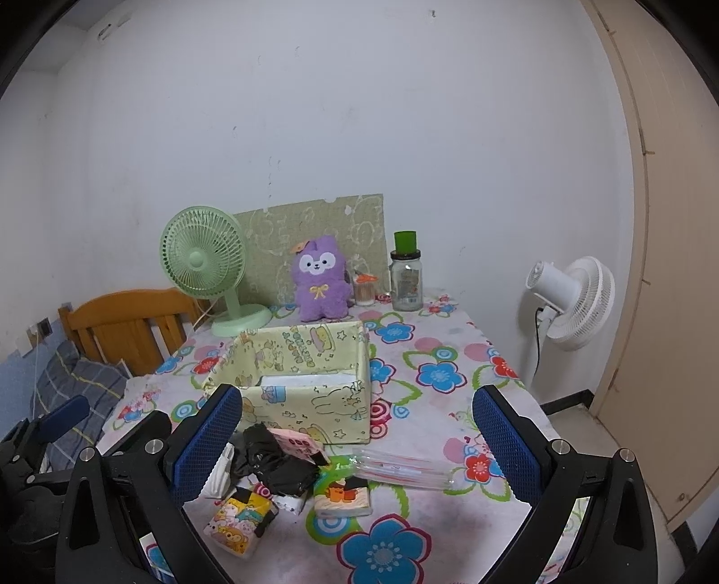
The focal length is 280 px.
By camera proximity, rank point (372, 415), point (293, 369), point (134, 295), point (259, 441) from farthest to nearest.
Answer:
point (134, 295), point (293, 369), point (372, 415), point (259, 441)

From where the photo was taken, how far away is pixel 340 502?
21.4cm

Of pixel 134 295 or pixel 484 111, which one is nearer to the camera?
pixel 484 111

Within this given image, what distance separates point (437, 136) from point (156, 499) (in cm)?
82.1

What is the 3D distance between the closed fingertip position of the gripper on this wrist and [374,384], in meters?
0.304

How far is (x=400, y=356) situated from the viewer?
1.594 ft

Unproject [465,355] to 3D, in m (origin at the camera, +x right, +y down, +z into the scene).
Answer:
(0.192, 0.084, 0.462)

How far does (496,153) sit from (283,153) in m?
0.602

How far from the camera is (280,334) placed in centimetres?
41.7

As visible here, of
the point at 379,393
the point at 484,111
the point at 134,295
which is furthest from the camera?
the point at 134,295

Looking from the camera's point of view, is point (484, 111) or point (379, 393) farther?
point (484, 111)

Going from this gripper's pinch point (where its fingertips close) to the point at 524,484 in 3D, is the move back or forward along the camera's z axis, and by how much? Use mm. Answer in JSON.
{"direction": "back", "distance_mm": 68}

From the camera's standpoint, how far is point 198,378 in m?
0.462

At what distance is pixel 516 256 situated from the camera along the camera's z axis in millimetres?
753

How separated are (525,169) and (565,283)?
1.185 ft

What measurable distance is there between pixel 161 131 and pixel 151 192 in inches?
7.95

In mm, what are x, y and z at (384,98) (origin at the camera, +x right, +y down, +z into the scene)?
(73, -560, 583)

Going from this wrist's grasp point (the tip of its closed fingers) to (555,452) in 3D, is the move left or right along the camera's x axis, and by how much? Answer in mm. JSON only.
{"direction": "right", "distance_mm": 59}

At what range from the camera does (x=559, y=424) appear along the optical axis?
0.988 m

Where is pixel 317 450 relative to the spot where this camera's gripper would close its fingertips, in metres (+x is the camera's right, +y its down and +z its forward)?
(-0.042, 0.109, 0.125)

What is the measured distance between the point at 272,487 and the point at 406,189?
70.9cm

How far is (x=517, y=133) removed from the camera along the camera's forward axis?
0.606 m

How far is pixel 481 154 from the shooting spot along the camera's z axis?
64.0 centimetres

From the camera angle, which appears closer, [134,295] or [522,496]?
[522,496]

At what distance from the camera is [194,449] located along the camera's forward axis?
0.068 metres

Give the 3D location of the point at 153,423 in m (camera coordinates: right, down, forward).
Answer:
(-0.107, 0.061, 0.106)

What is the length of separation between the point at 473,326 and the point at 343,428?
0.383m
